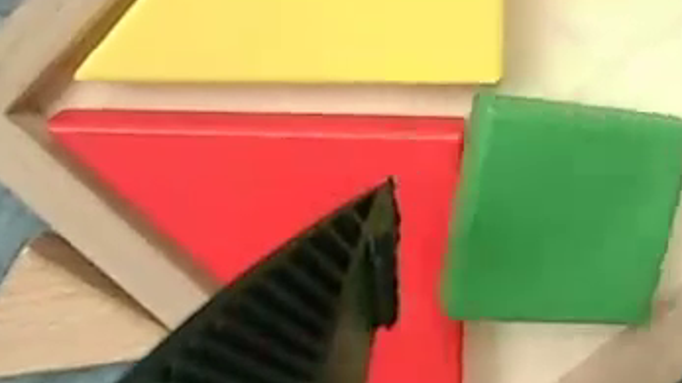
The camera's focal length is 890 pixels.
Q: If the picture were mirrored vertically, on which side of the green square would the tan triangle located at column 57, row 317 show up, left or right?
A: left
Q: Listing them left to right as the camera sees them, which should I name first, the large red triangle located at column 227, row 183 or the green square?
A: the large red triangle
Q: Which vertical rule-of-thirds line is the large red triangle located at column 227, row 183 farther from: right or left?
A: right
